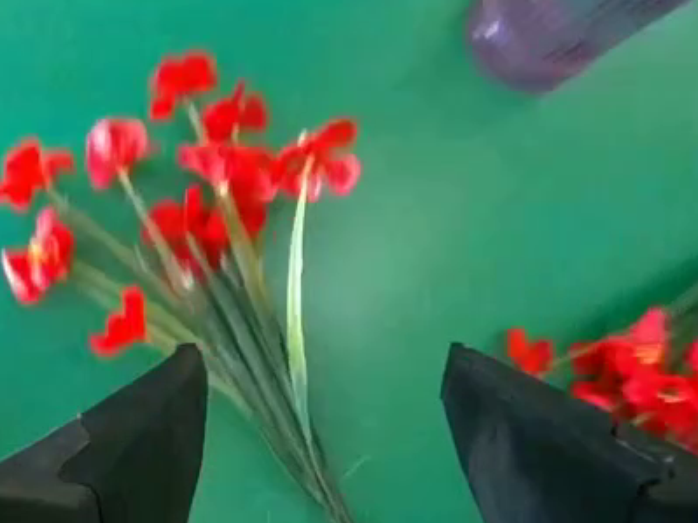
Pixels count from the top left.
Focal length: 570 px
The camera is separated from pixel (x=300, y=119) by 26.0 centimetres.
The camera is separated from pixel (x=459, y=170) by 28.2 centimetres.
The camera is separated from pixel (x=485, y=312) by 28.0 centimetres.
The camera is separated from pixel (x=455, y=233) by 27.8 centimetres.
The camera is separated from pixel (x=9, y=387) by 21.5 centimetres.
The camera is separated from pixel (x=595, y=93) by 30.8 centimetres.
